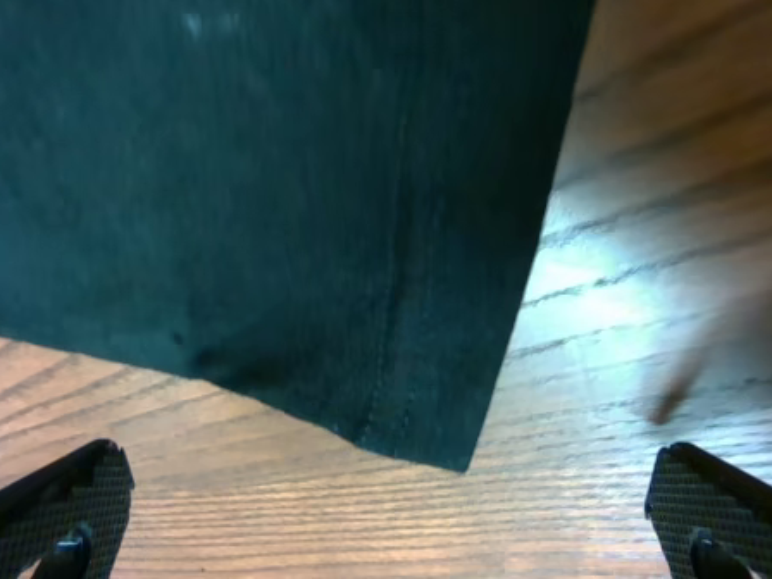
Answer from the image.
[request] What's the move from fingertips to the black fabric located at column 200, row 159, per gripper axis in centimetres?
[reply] In gripper coordinates, the offset from the fingertips to the black fabric is 2.9 cm left, 5.0 cm up and 1.3 cm forward.
